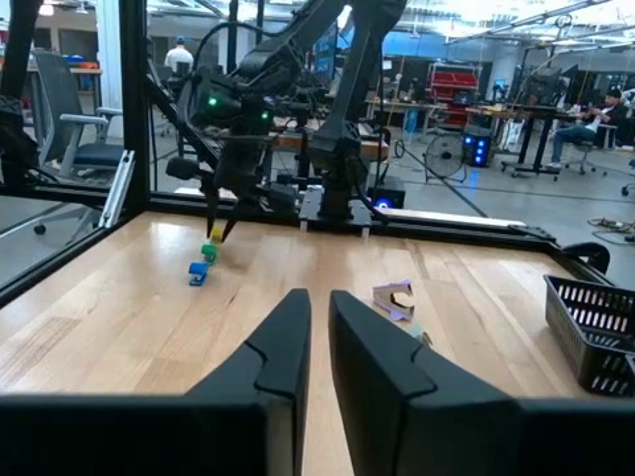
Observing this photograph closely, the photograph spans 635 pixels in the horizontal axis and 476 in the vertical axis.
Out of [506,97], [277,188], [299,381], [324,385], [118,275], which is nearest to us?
[299,381]

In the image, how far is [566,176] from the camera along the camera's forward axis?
532.5 cm

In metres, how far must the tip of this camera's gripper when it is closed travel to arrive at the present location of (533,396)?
0.358

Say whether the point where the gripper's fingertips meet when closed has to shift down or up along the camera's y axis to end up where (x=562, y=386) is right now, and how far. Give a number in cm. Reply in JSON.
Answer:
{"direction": "down", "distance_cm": 11.7}

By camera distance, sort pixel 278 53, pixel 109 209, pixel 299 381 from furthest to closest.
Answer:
pixel 109 209, pixel 278 53, pixel 299 381

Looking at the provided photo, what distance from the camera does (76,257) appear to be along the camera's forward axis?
55.7 centimetres

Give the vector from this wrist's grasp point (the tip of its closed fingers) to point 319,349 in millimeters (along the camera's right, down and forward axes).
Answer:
(0, 90, 307)

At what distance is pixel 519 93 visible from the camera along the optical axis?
446.0 centimetres

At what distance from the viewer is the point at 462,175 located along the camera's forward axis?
476.6 centimetres

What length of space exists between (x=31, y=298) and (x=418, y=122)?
4546 mm

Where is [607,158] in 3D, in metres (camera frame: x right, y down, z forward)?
(3.205, -0.888, 5.007)

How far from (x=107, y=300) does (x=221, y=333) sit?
0.141 meters

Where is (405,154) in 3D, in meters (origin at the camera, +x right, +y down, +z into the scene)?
(0.856, -0.829, 4.318)

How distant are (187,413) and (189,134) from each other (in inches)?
29.36

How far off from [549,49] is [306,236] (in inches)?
185.10

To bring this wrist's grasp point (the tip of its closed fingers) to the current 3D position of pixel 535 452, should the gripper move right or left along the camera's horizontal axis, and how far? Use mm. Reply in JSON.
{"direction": "right", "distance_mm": 17}

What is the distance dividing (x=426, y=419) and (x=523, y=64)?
16.592 ft

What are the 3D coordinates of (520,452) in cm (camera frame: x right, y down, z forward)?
(1.7, 1.8, 3.8)

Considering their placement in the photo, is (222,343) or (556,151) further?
(556,151)

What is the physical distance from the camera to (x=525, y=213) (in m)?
3.628

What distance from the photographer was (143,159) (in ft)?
2.418

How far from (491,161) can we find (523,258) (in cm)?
479.8

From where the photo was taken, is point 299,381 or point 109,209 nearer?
point 299,381

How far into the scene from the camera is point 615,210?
4036 millimetres

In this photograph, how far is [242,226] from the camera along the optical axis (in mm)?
738

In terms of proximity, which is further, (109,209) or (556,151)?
(556,151)

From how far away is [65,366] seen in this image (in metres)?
0.346
